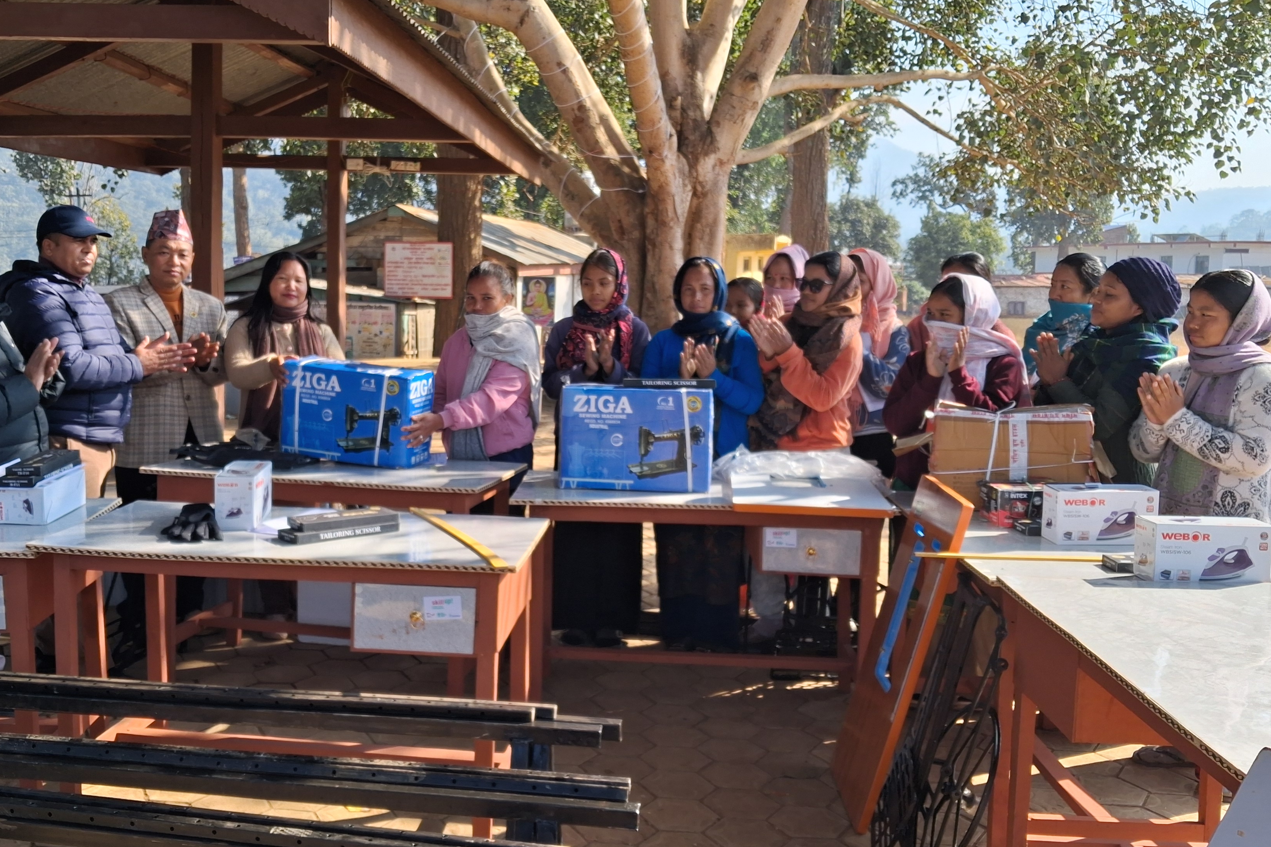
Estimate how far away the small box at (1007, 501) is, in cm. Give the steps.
Endpoints: (981, 503), (1042, 503)
Physical size ≈ 18.5 cm
Size in pixels = 1042 - 981 = 61 px
Focal length ≈ 1230 px
Distance from the camera = focal length * physical size / size in pixels = 1230 * 18.5 / 61 = 373.0 cm
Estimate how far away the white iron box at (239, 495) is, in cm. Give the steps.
Endpoints: (242, 460), (242, 530)
Physical size ≈ 19.4 cm
Size in pixels = 530 - 460 = 70 px
Distance from the camera = focal length * physical size / size in pixels = 1230 * 19.4 / 70 = 340.9 cm
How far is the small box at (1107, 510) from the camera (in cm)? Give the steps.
Endpoints: (1042, 510), (1158, 510)
Physical size ≈ 32.2 cm
Size in pixels = 1158 - 1042 = 116 px
Distance from the camera = focal length * physical size / size in pixels = 1230 * 32.2 / 116 = 341.4 cm
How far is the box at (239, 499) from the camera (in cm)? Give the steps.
Endpoints: (242, 460), (242, 530)
Physical size ≈ 19.5 cm
Size in pixels = 530 - 460 = 70 px
Distance from the camera = focal length * physical size / size in pixels = 1230 * 19.5 / 70 = 342.6 cm
